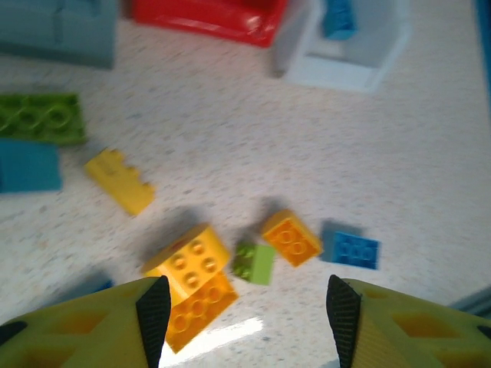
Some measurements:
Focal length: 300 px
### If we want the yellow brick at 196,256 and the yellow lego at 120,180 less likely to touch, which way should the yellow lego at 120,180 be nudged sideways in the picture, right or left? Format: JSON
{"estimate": "left"}

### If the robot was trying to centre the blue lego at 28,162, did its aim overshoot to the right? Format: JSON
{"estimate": "yes"}

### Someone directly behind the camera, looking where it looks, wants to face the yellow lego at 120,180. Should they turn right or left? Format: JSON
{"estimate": "left"}

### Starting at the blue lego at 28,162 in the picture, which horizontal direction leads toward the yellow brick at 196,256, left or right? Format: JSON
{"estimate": "right"}

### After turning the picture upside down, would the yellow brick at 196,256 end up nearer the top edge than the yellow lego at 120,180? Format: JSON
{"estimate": "yes"}

